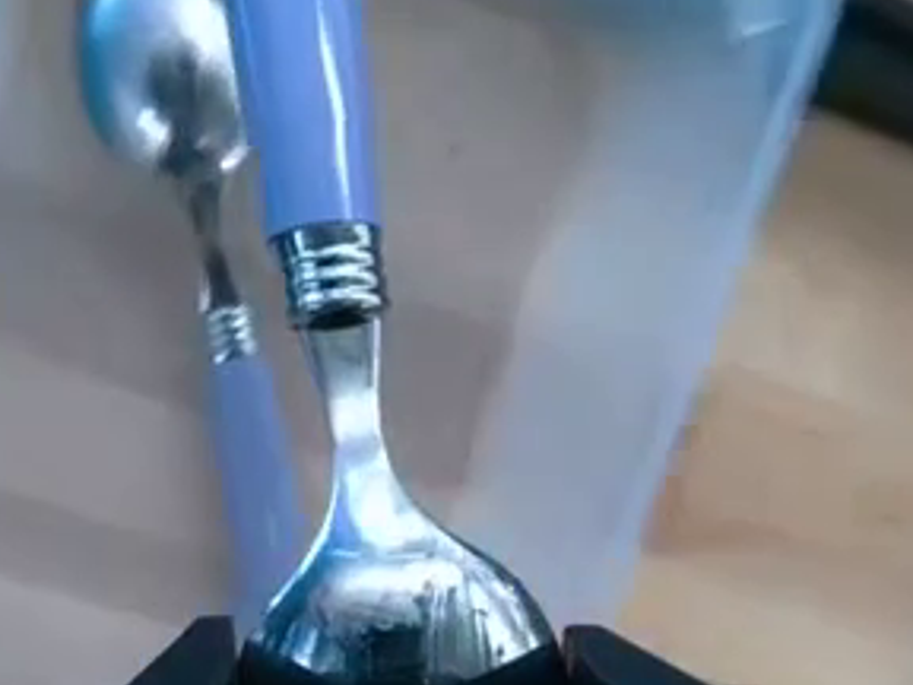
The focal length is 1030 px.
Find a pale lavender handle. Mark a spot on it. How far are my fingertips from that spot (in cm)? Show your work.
Where the fingertips would meet: at (430, 665), depth ≈ 10.9 cm
Pale lavender handle: at (305, 77), depth ≈ 10.3 cm
Forward = object depth - fingertip depth = 10.3 - 10.9 = -0.6 cm
Right of the fingertips ≈ -1.3 cm
Down from the fingertips ≈ -6.0 cm
Distance = sqrt(forward^2 + right^2 + down^2) = sqrt((-0.6)^2 + (-1.3)^2 + (-6.0)^2) = 6.2 cm
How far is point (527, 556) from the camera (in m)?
0.219
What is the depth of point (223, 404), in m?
0.202
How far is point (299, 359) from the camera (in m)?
0.205
